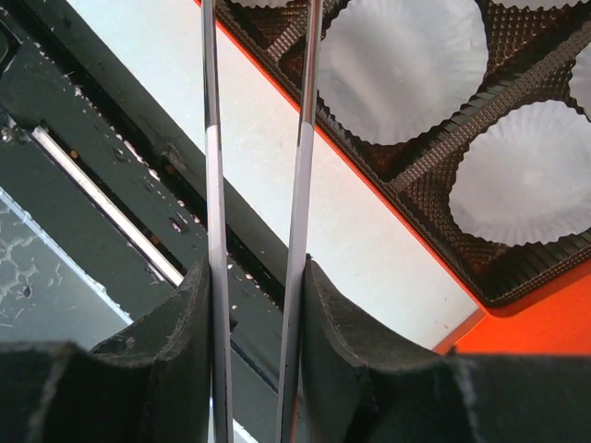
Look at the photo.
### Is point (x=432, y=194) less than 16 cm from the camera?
no

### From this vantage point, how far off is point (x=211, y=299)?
approx. 10.5 cm

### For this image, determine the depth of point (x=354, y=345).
approx. 7.5 cm

